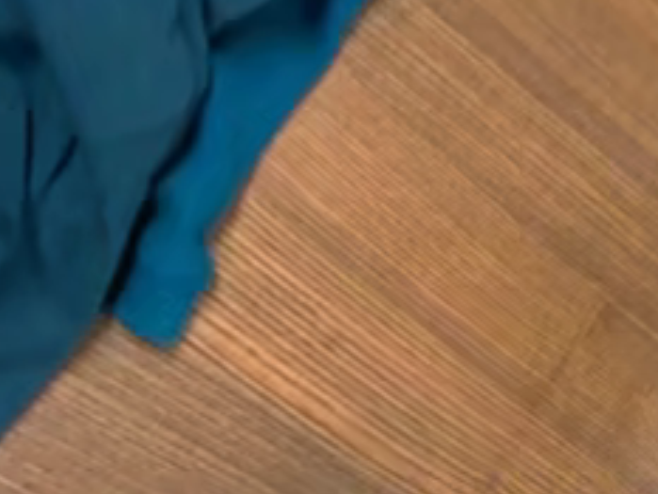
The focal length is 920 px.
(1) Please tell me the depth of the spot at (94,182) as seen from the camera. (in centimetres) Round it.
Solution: Close to 24 centimetres.
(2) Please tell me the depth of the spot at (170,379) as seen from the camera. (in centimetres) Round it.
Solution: Close to 28 centimetres.
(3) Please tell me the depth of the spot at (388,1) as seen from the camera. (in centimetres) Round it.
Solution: Close to 31 centimetres.
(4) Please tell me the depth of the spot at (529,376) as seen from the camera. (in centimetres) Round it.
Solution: Close to 32 centimetres.
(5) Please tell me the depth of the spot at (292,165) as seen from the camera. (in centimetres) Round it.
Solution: Close to 29 centimetres.
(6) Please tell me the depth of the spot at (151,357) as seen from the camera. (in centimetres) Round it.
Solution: Close to 28 centimetres.
